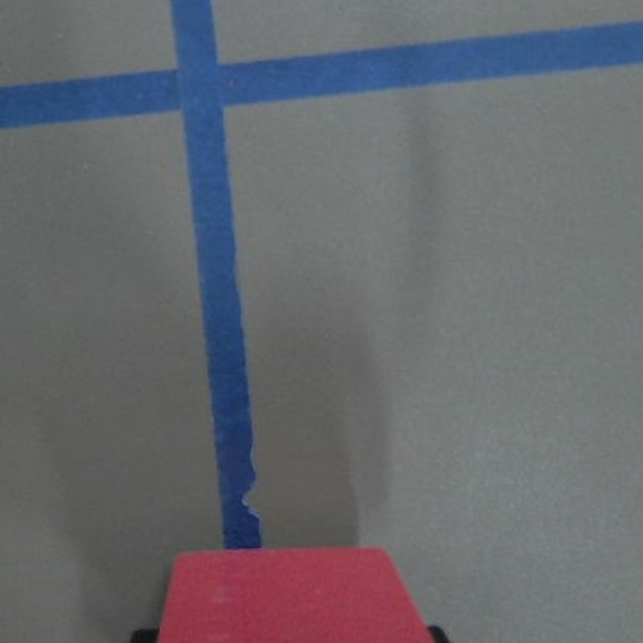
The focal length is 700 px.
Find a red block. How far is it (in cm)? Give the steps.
Pixel: (288, 594)
Edge pixels: (167, 595), (410, 595)
Span in pixels = 410 - 167 = 243 px
Real span ≈ 5.1 cm
Depth = focal length × real span / span in pixels = 700 × 5.1 / 243 = 14.7 cm
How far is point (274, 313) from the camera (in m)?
0.18
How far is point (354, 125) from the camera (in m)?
0.17
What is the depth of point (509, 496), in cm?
17.9
